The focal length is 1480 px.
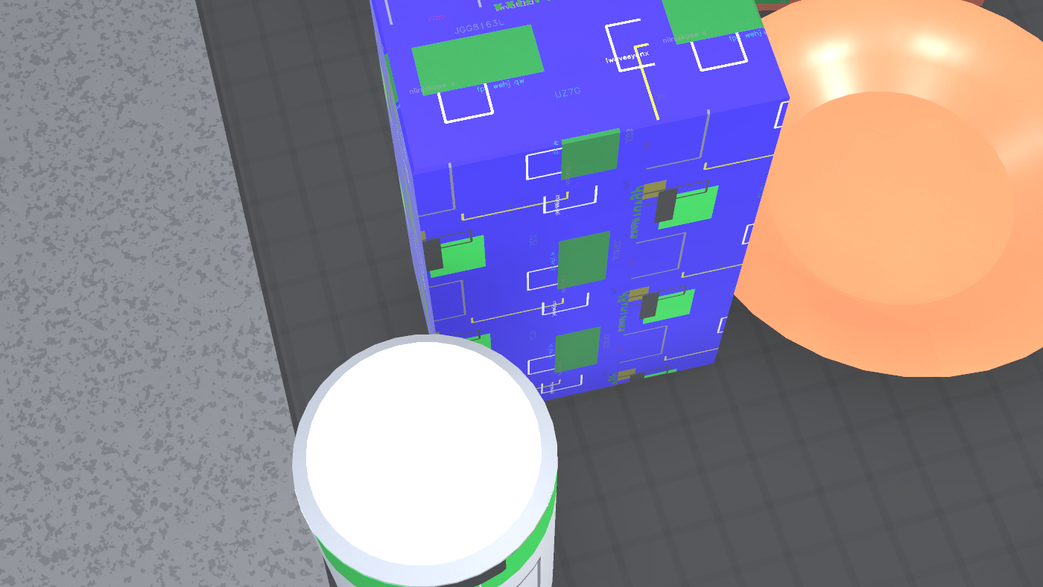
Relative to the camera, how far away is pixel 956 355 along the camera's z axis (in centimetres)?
48.7

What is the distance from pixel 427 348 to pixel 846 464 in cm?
17.9

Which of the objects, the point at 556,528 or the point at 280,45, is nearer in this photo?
the point at 556,528

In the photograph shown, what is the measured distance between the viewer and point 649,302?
0.447 m

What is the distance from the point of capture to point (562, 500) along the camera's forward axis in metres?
0.486

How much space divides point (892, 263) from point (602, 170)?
0.188 metres

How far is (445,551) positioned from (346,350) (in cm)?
16.6

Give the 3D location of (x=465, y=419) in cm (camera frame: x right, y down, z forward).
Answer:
(-1.4, 3.1, 36.9)

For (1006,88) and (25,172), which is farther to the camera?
(25,172)

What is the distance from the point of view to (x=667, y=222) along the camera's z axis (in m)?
0.401

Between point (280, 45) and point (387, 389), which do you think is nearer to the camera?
point (387, 389)

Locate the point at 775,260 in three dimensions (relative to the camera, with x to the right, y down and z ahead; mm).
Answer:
(88, -11, 514)

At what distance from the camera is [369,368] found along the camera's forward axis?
1.230 ft

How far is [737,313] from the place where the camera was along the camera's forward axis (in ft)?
1.689

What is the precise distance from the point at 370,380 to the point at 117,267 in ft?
2.922

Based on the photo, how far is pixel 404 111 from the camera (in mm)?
354

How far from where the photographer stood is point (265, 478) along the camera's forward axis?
1.136 m
